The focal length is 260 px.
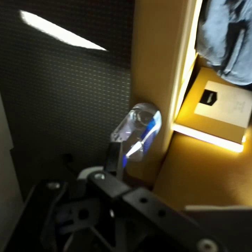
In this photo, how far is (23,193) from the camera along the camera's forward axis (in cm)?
227.7

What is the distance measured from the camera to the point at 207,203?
52.4 centimetres

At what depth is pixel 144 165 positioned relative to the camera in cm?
64.2

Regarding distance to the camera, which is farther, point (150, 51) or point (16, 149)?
point (16, 149)

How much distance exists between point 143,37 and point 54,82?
113.7 cm

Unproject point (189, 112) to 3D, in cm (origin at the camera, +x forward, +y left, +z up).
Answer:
(62.4, -15.8, 3.3)

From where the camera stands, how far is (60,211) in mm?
102

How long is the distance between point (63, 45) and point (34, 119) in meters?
0.594

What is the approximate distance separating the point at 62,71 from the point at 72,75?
0.061 meters

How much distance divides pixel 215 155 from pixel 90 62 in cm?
94.5

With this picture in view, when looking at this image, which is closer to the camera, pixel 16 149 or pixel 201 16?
pixel 201 16

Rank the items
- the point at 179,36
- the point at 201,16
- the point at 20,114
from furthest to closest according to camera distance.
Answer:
the point at 20,114, the point at 201,16, the point at 179,36

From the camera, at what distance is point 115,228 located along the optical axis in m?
0.104

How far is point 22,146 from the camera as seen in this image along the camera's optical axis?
1927 millimetres

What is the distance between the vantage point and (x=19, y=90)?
1647 millimetres

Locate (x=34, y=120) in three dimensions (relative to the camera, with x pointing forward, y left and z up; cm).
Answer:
(173.2, 59.2, 3.7)

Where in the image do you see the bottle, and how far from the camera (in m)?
[143, 128], 0.481 m

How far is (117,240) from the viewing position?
102mm
